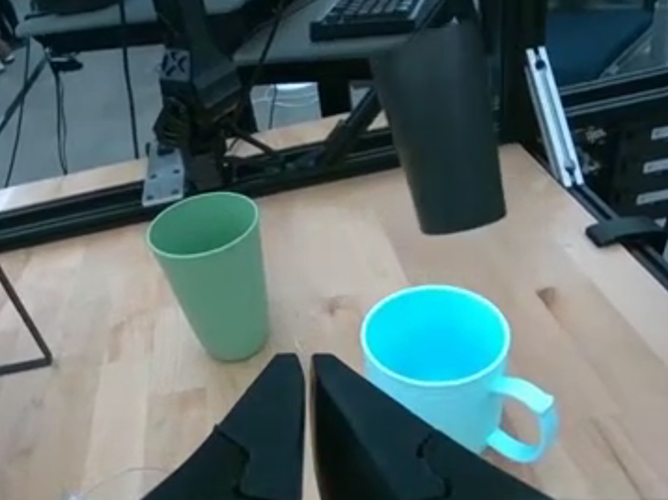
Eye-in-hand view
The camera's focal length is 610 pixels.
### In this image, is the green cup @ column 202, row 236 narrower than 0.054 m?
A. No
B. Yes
A

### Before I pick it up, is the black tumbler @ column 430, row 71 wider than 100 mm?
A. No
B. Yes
A

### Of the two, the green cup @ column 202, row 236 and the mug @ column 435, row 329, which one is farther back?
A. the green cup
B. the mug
A

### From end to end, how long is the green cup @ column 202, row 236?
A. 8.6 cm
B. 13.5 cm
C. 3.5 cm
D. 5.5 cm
B

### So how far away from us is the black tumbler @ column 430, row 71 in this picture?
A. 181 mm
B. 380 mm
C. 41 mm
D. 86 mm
B

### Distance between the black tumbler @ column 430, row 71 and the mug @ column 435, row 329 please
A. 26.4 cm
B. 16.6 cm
B

